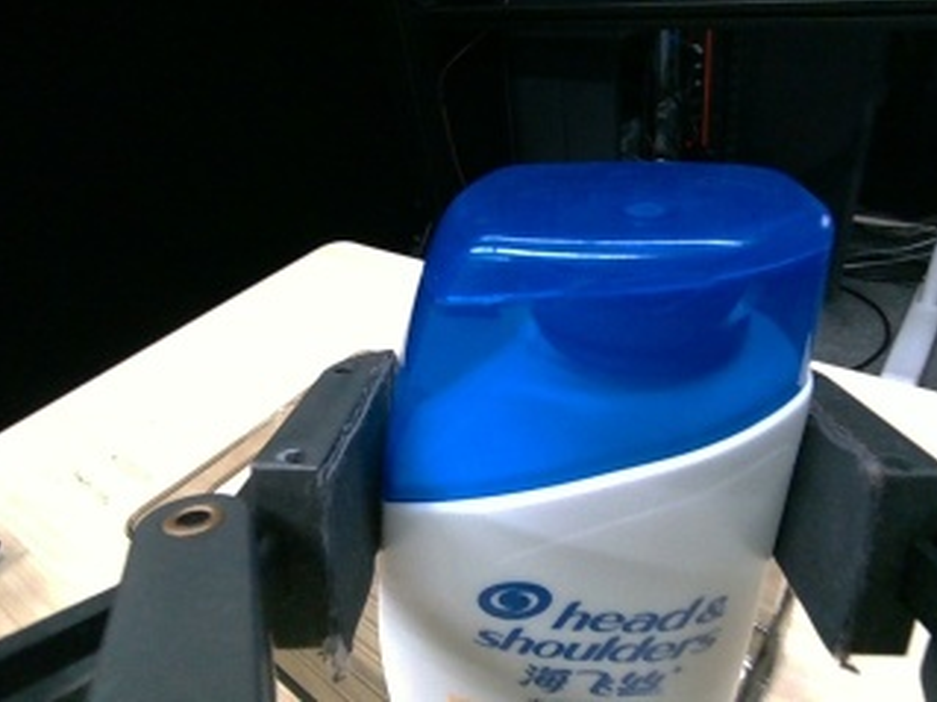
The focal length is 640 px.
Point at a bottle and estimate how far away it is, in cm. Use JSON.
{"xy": [603, 389], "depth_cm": 7.0}
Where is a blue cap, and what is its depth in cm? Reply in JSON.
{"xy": [624, 283], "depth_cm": 6.7}
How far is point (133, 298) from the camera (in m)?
0.963
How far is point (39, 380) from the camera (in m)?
0.892
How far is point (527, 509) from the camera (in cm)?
7.4
